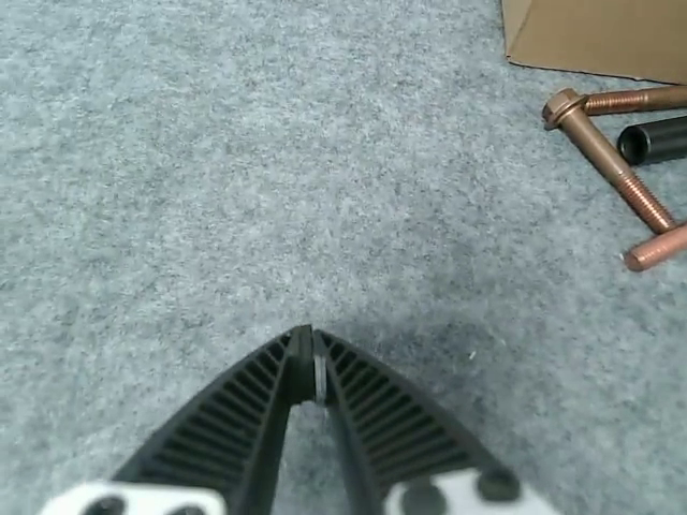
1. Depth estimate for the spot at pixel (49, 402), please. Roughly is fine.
~158 mm
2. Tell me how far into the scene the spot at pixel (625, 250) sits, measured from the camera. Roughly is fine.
~201 mm
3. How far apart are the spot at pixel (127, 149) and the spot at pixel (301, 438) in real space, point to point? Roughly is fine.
~136 mm
